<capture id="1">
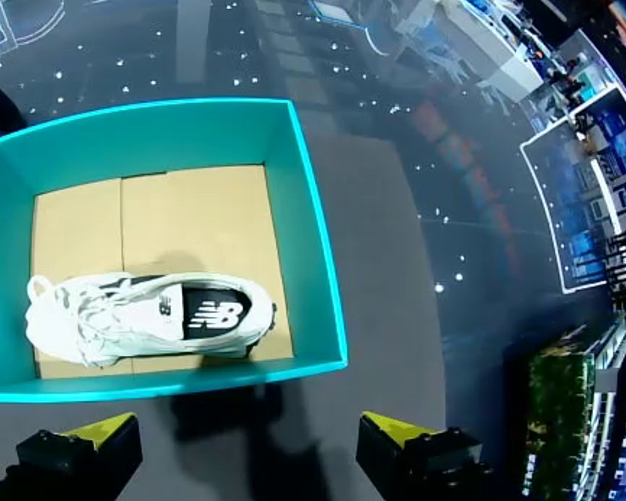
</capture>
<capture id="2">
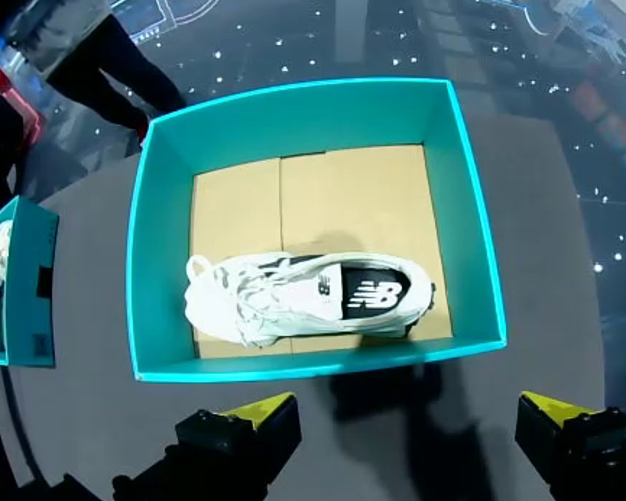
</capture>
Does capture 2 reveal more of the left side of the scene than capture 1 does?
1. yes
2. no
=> 1
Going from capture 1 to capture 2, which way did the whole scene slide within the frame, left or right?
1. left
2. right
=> 2
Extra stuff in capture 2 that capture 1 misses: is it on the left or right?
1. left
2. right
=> 1
